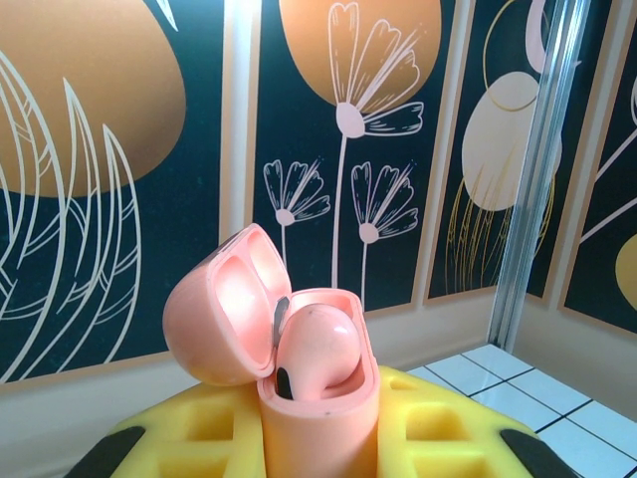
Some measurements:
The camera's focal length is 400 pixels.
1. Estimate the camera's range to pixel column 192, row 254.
47.5 cm from the camera.
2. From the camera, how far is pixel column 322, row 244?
The depth is 57.1 cm.
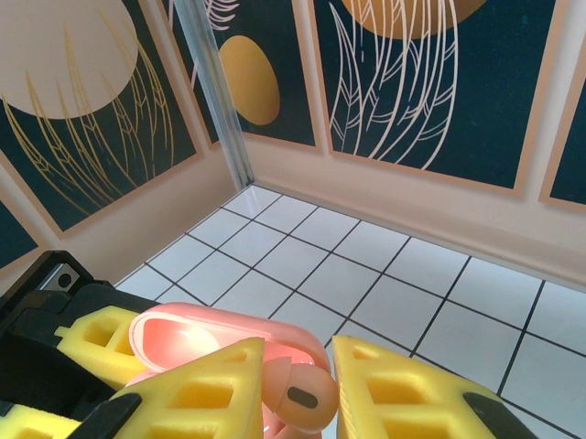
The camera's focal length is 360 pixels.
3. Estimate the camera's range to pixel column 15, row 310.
12.9 cm from the camera.
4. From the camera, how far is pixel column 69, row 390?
The depth is 14.2 cm.
